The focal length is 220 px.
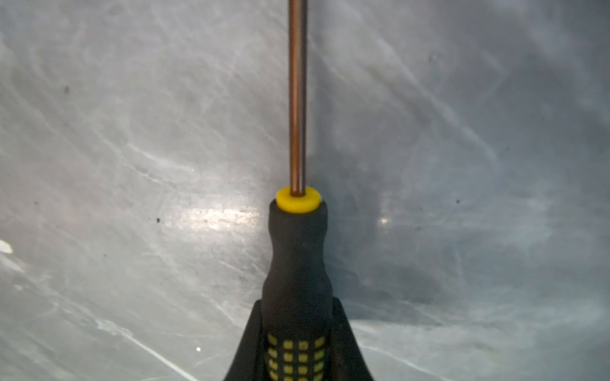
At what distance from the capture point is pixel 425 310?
0.10m

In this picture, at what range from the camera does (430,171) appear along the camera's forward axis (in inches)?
3.01

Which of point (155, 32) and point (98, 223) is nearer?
point (155, 32)

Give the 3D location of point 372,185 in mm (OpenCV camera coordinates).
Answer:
(24, -2, 79)

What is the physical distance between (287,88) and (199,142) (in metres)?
0.04

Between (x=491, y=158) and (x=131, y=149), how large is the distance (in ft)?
0.41

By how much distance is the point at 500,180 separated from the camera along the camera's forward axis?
0.250 feet

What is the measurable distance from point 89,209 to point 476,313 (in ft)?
0.56

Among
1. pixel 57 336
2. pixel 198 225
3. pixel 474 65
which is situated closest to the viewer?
pixel 474 65

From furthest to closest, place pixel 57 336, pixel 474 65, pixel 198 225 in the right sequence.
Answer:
pixel 57 336 → pixel 198 225 → pixel 474 65

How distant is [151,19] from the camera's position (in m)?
0.07

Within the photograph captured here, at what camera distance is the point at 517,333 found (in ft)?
0.32

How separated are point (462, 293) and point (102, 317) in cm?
17.3

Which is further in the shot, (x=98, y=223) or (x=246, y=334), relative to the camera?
(x=98, y=223)

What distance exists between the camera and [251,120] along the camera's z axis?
2.89 inches

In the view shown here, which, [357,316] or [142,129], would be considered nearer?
[142,129]

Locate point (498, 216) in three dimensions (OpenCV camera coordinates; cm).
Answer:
(6.9, 0.9, 8.1)

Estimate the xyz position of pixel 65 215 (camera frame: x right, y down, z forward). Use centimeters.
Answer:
(-10.4, 1.0, 9.1)

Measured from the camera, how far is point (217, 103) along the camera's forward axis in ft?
0.24

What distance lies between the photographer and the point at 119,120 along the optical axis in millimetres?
76

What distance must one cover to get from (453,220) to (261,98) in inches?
3.13

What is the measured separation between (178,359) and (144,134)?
115mm

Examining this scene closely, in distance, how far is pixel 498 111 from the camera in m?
0.07
